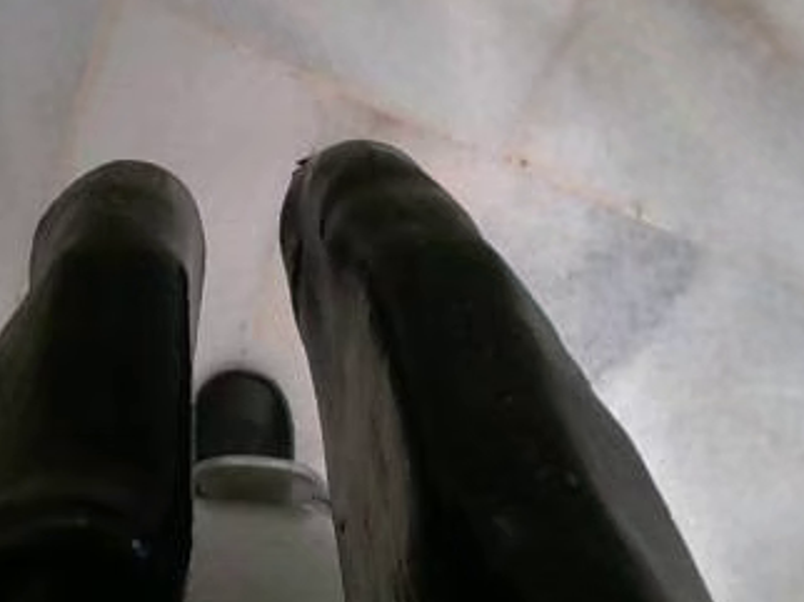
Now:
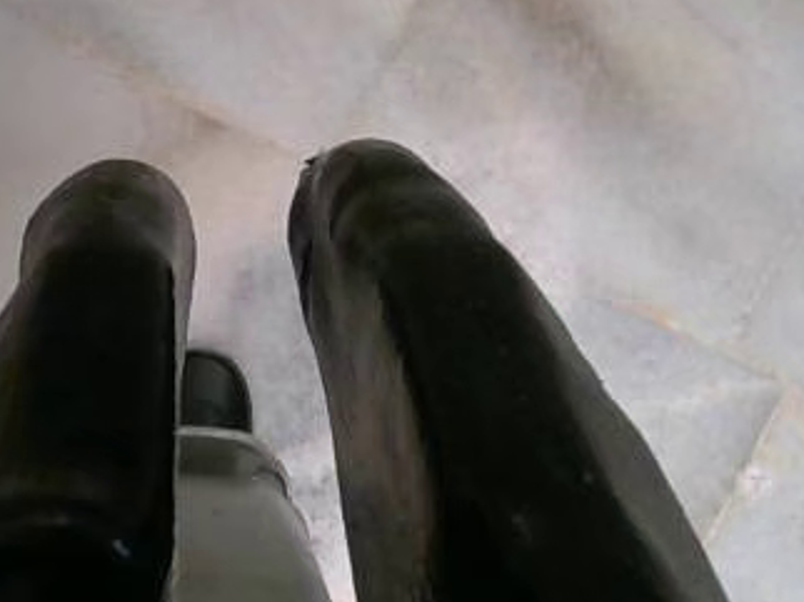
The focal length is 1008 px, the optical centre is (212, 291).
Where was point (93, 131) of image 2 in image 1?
[265, 129]
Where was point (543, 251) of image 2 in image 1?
[721, 235]
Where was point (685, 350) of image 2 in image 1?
out of view
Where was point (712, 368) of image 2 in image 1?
out of view
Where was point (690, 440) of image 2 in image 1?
out of view
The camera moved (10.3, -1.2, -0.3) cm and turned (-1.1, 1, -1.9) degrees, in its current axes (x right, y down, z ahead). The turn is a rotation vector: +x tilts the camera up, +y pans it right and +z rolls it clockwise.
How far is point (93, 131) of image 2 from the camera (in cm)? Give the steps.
In image 1: (265, 129)
Lens distortion: small
With the camera's turn undone = (265, 129) rotated by (1.1, -1, 1.9) degrees = (253, 111)
Shift in x = 253 - 93 = 160 px
Pixels from centre = 253 - 212 = 41 px
Depth = (focal length · move right - pixels from centre · move ahead) / shift = (1008 · 10.3 - 41 · (-0.3)) / 160 = (10382.4 - (-12.3)) / 160 = 10394.7 / 160 = 65.0 cm
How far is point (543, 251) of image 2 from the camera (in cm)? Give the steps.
In image 1: (721, 235)
Lens distortion: small
With the camera's turn undone = (721, 235) rotated by (1.1, -1, 1.9) degrees = (702, 233)
Shift in x = 702 - 543 = 159 px
Pixels from centre = 702 - 212 = 490 px
Depth = (focal length · move right - pixels from centre · move ahead) / shift = (1008 · 10.3 - 490 · (-0.3)) / 159 = (10382.4 - (-147)) / 159 = 10529.4 / 159 = 66.2 cm
